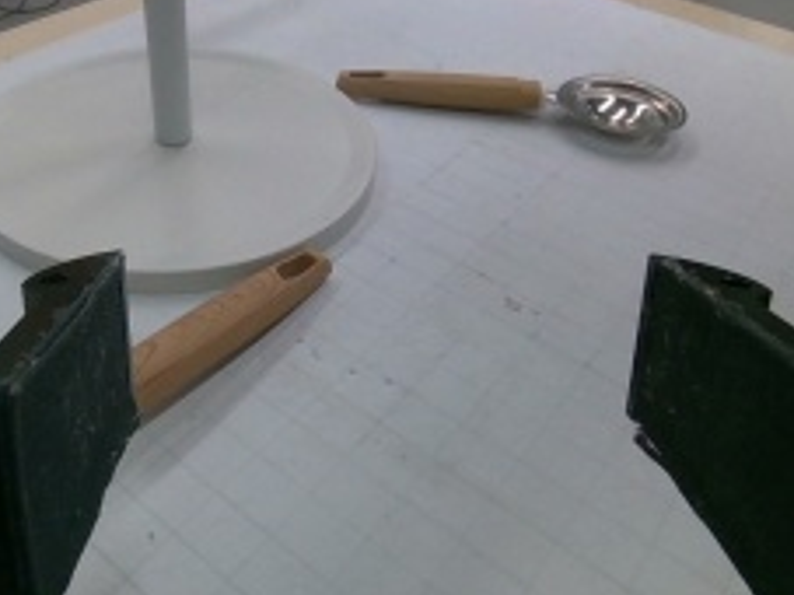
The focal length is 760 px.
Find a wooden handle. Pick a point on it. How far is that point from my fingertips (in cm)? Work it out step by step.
Where the fingertips would meet: at (373, 315), depth ≈ 11.4 cm
Wooden handle: at (180, 355), depth ≈ 26.6 cm
Forward = object depth − fingertip depth = 26.6 − 11.4 = 15.2 cm
Right of the fingertips ≈ -5.5 cm
Down from the fingertips ≈ 2.4 cm
Straight-line distance = √(forward² + right² + down²) = √(15.2² + (-5.5)² + 2.4²) = 16.3 cm
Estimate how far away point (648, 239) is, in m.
0.368
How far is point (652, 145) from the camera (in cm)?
43.7
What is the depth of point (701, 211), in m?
0.390
